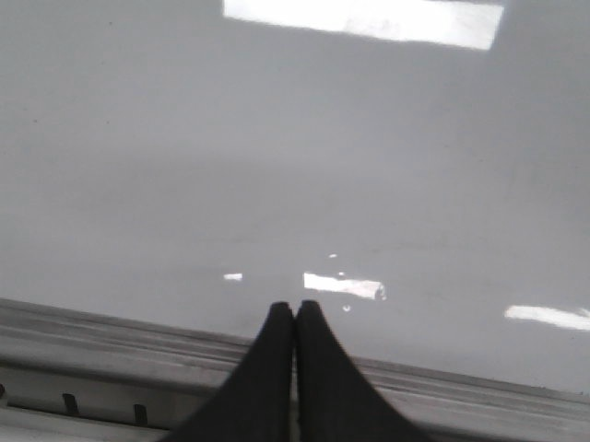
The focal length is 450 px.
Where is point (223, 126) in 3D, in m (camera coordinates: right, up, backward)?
(-0.027, 0.030, -0.160)

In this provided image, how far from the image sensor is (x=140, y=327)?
15.5cm

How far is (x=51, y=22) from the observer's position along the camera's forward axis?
160 millimetres

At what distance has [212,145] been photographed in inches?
6.29

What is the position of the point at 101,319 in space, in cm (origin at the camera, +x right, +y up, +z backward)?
(-6.7, -3.7, -15.5)

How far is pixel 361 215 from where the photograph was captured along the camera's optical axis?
0.16 metres

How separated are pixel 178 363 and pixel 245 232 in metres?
0.05

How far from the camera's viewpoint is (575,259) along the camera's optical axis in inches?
6.37

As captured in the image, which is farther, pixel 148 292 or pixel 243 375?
pixel 148 292

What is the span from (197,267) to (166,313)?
0.062ft

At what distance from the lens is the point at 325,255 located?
0.16 meters

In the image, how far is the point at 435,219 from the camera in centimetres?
16.1

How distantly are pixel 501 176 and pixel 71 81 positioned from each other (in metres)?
0.16

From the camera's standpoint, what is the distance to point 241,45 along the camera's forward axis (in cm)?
16.1

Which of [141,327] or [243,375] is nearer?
[243,375]

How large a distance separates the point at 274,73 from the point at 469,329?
0.11 meters

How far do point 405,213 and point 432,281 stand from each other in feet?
0.09

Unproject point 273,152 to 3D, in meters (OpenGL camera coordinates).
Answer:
(-0.009, 0.021, -0.160)

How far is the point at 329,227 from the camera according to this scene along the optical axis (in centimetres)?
16.0

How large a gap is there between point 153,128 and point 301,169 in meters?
0.05
